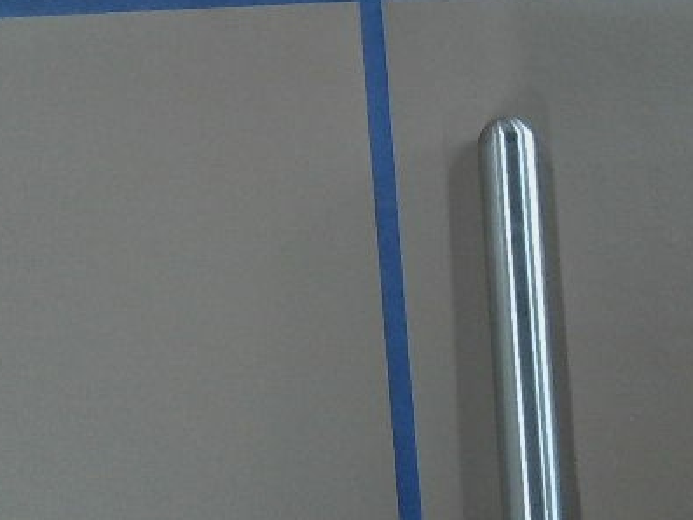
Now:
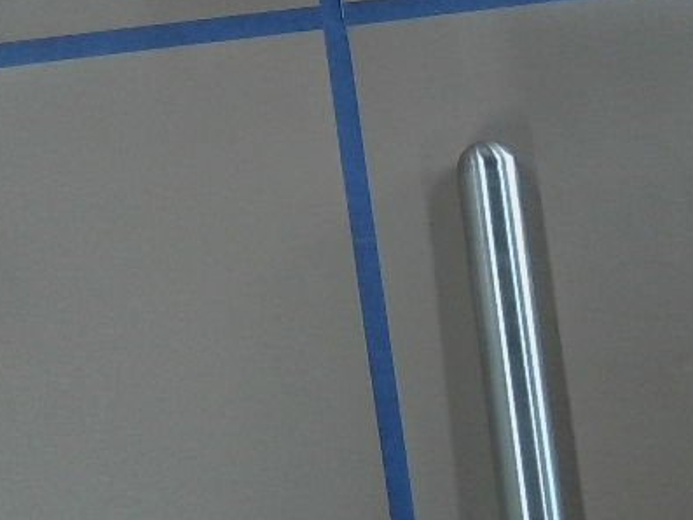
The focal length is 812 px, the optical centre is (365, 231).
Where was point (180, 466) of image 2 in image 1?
[199, 408]
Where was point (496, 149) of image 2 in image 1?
[517, 124]
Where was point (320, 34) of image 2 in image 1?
[355, 5]
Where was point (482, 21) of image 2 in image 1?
[509, 4]
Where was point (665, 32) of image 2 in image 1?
[678, 27]
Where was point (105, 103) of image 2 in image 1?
[147, 57]
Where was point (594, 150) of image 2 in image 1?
[605, 133]
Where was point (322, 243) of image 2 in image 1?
[345, 204]
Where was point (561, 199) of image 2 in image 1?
[572, 177]
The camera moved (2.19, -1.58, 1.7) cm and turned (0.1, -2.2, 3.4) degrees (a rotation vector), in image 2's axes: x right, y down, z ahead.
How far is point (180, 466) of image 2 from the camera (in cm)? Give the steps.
Same point in image 1: (199, 408)
Lens distortion: small
Without the rotation = (199, 408) rotated by (-0.1, 2.2, -3.4) degrees = (242, 417)
Parallax in x = 242 - 180 = 62 px
Pixels from centre = 242 - 365 = -123 px
Depth = (focal length * move right - pixels from centre * move ahead) / parallax = (812 * 2.19 - (-123) * 1.7) / 62 = (1778.28 - (-209.1)) / 62 = 1987.38 / 62 = 32.1 cm
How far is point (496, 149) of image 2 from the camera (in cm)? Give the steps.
Same point in image 1: (517, 124)
Lens distortion: small
Without the rotation = (517, 124) rotated by (-0.1, 2.2, -3.4) degrees = (543, 115)
Parallax in x = 543 - 496 = 47 px
Pixels from centre = 543 - 365 = 178 px
Depth = (focal length * move right - pixels from centre * move ahead) / parallax = (812 * 2.19 - 178 * 1.7) / 47 = (1778.28 - 302.6) / 47 = 1475.68 / 47 = 31.4 cm
